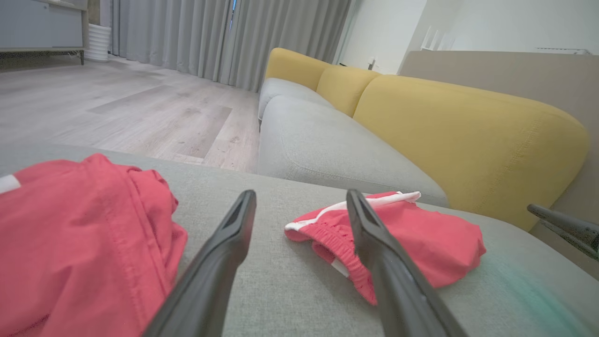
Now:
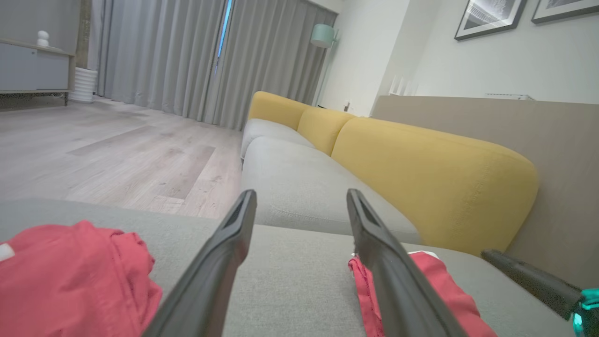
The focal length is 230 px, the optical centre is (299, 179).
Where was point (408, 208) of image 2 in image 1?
[437, 172]
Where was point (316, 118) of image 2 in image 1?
[337, 77]
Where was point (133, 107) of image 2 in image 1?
[148, 67]
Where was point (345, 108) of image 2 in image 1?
[370, 66]
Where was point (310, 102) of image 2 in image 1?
[330, 59]
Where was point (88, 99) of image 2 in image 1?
[103, 58]
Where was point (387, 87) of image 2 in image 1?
[419, 42]
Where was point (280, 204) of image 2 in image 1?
[303, 161]
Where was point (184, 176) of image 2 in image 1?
[202, 136]
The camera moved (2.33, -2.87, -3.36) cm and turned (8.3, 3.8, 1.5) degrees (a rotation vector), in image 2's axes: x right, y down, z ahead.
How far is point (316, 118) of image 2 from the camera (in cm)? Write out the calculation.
Match in image 1: (337, 77)
Lens distortion: small
With the camera's turn undone = (337, 77) rotated by (-8.3, -3.8, -1.5) degrees = (318, 115)
Parallax in y = 115 - 118 = -3 px, too small to triangulate
Depth ≈ 217.3 cm
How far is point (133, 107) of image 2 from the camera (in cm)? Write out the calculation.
Match in image 1: (148, 67)
Lens distortion: small
With the camera's turn undone = (148, 67) rotated by (-8.3, -3.8, -1.5) degrees = (132, 106)
Parallax in x = 132 - 133 = -1 px, too small to triangulate
Depth ≈ 289.7 cm
